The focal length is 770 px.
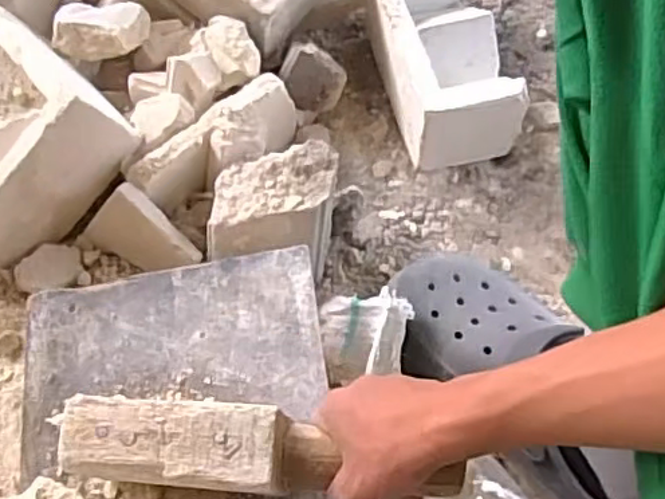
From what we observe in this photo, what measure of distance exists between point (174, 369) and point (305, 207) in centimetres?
17.5

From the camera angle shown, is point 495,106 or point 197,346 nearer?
point 197,346

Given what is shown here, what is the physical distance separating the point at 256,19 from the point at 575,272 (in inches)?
15.75

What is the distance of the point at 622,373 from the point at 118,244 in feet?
1.586

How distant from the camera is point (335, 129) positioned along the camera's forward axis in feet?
2.664

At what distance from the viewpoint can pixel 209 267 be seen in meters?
0.644

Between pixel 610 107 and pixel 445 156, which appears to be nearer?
pixel 610 107

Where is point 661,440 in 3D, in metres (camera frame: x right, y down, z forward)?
(0.150, 0.087, 0.368)

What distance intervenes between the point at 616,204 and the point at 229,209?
0.352m

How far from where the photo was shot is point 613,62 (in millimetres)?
387

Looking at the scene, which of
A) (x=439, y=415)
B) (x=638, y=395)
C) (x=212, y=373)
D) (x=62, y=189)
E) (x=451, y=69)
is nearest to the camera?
(x=638, y=395)

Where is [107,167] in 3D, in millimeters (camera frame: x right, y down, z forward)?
(-209, -77, 700)

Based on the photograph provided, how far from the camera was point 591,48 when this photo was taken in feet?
1.293

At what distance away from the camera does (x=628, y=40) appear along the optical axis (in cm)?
37.8

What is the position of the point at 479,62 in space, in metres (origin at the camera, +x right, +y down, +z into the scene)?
(0.141, -0.182, 0.765)

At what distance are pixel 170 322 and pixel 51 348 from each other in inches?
3.94

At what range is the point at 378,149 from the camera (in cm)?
80.6

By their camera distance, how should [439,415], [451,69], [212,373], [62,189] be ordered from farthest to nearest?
1. [451,69]
2. [62,189]
3. [212,373]
4. [439,415]

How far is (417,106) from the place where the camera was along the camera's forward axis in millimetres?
719

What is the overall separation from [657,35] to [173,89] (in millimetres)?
459

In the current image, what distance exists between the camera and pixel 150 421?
468mm

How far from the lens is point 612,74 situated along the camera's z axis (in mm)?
391

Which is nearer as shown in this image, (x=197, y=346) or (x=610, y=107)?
(x=610, y=107)
